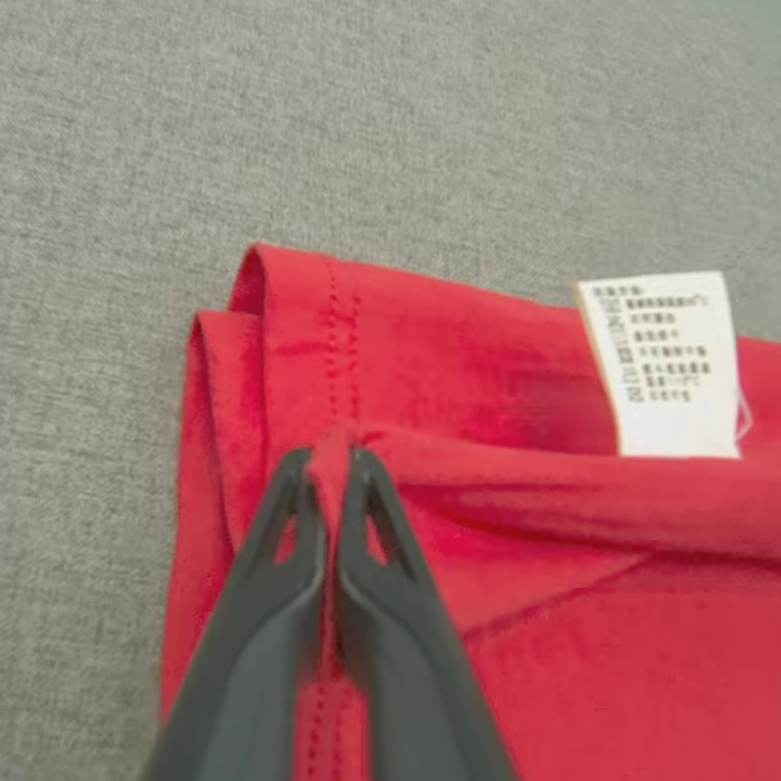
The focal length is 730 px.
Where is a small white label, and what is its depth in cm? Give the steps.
Pixel: (661, 332)
Edges: (654, 275), (667, 456)
Size in the image = √((667 − 654)² + (456 − 275)²) = 181 px
Real size ≈ 3.2 cm
Distance = focal length × real size / size in the image = 730 × 3.2 / 181 = 12.9 cm
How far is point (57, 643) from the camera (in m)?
0.117
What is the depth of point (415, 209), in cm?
17.9
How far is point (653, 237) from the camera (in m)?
0.202
